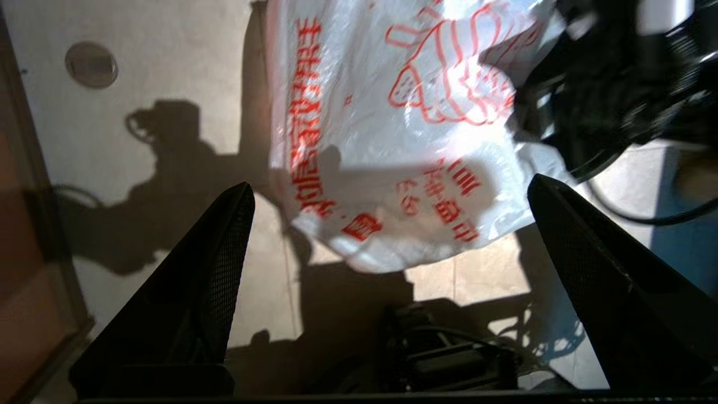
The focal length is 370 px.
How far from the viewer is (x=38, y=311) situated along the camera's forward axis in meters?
0.460

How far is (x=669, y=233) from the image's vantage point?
81.1cm

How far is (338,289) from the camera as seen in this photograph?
0.655 meters

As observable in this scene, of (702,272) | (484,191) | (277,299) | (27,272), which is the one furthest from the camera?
(702,272)

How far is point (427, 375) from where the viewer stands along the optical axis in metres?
0.450

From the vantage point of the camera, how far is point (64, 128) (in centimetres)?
50.7

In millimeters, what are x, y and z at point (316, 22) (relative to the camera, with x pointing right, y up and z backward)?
(-38, 170, -339)

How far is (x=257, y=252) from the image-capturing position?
1.994 ft

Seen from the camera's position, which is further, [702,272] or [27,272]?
[702,272]

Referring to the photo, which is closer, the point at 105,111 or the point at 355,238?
the point at 355,238

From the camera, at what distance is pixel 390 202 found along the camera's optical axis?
338 millimetres

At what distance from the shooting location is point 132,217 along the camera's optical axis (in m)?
0.553

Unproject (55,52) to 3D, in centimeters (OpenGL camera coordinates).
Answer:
(-40.0, 20.2, -48.3)

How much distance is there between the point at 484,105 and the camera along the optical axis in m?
0.312

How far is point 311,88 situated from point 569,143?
264 millimetres

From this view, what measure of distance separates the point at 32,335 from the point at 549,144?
25.35 inches

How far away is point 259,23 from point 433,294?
551 mm

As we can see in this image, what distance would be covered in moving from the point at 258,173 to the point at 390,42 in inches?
13.14

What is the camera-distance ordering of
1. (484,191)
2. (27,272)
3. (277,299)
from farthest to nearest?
(277,299) > (27,272) > (484,191)

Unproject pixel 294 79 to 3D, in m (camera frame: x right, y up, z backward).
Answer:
(-0.058, 0.117, -0.339)

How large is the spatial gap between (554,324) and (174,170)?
2.657 ft

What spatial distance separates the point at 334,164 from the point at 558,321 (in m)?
0.721
